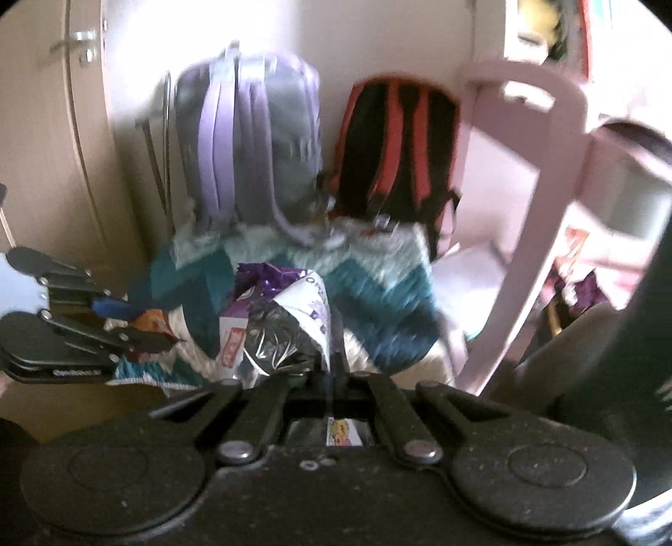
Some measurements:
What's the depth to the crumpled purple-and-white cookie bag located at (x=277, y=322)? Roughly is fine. 12 centimetres
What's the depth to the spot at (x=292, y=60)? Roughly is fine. 46 centimetres
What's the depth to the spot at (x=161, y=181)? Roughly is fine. 74 centimetres
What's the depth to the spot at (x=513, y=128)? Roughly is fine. 38 centimetres
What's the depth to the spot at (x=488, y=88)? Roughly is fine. 46 centimetres
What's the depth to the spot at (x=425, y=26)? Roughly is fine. 50 centimetres
